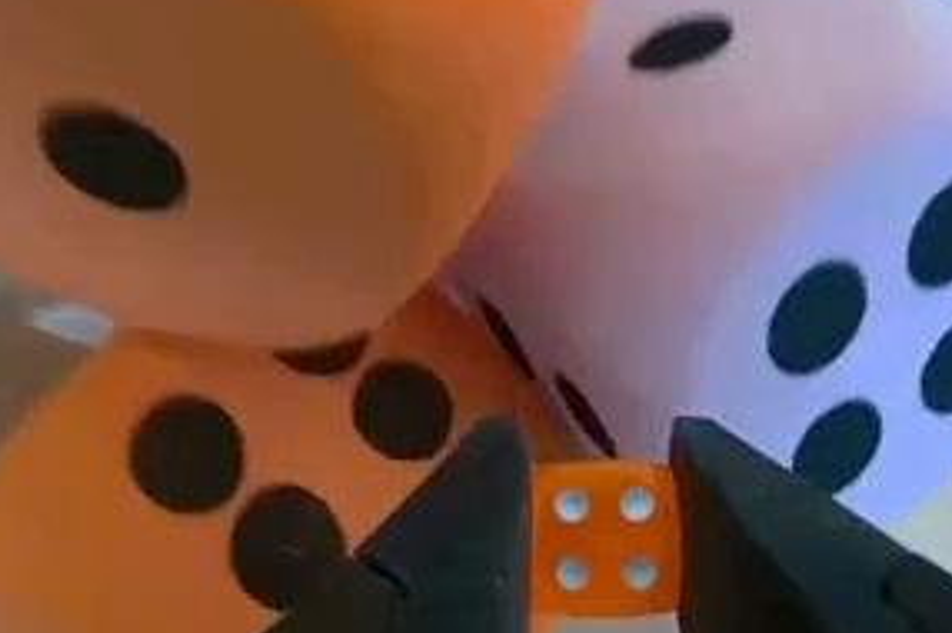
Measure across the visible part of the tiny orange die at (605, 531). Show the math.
Actual span ≈ 1.3 cm
Opposite edges: (605, 464), (605, 614)
Span in pixels = 614 − 464 = 150 px
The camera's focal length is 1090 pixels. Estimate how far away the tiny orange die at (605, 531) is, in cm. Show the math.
Depth = focal length × actual span ÷ span in pixels = 1090 × 1.3 ÷ 150 = 9.4 cm
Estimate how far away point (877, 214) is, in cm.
14.7
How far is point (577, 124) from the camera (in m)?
0.152
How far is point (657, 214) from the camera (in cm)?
14.1
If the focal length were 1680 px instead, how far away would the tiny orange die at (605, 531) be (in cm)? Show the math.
Depth = focal length × actual span ÷ span in pixels = 1680 × 1.3 ÷ 150 = 14.6 cm
